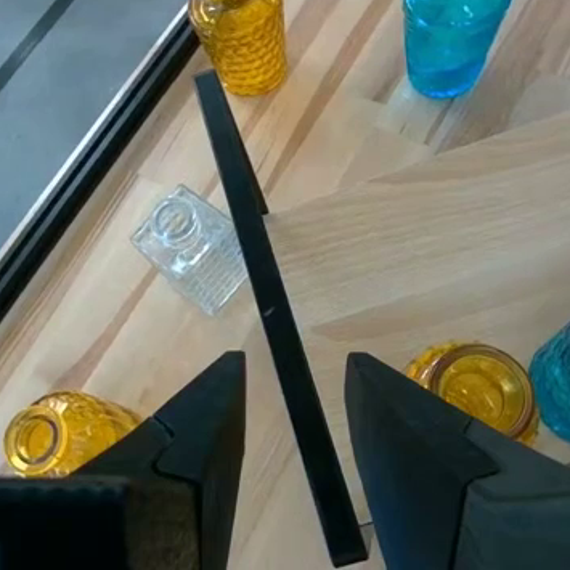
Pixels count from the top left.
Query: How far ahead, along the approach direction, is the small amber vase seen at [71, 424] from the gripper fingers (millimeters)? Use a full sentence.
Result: The forward offset of the small amber vase seen at [71, 424] from the gripper's fingertips along the gripper's axis is 142 mm.
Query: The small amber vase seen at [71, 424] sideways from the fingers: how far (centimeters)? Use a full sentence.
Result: Laterally, the small amber vase seen at [71, 424] lies away from the gripper tips by 11.1 cm to the left.
